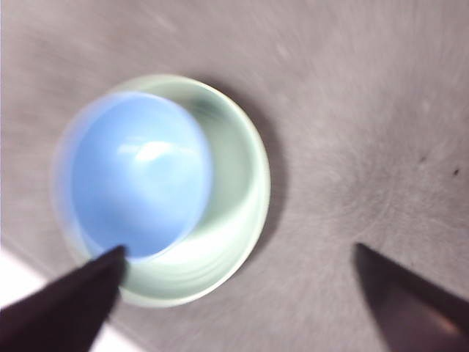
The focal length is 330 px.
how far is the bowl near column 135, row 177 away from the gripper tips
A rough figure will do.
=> About 21 cm from the bowl near column 135, row 177.
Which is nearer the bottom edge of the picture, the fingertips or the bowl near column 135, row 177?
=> The fingertips are nearer the bottom of the picture than the bowl near column 135, row 177.
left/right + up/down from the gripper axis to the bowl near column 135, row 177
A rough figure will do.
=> You'd move 10 cm left and 4 cm down.
